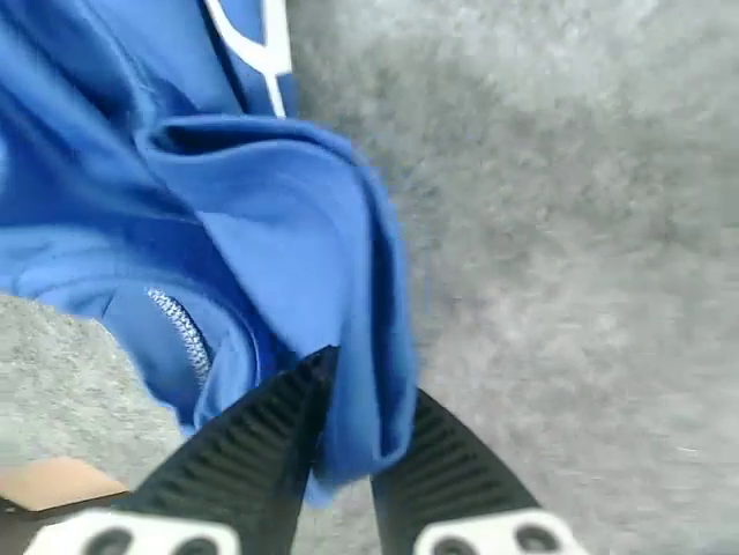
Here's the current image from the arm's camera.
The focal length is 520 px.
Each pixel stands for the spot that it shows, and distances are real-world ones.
Straight-line distance, the spot at x=545, y=258 to the spot at x=554, y=476: 11.0cm.
The estimated distance from the spot at x=373, y=67 to the spot at x=452, y=349 is 10.5cm.
From the lens, the spot at x=544, y=276 is about 18.1cm away.
The spot at x=545, y=258 appears at a camera distance of 17.7cm.
The distance from the camera to the spot at x=696, y=142 is 15.5cm.
In this photo, of the spot at x=394, y=139 and the spot at x=452, y=349, the one closer to the camera is the spot at x=394, y=139.
The spot at x=554, y=476 lies at roughly 23.0cm from the camera.
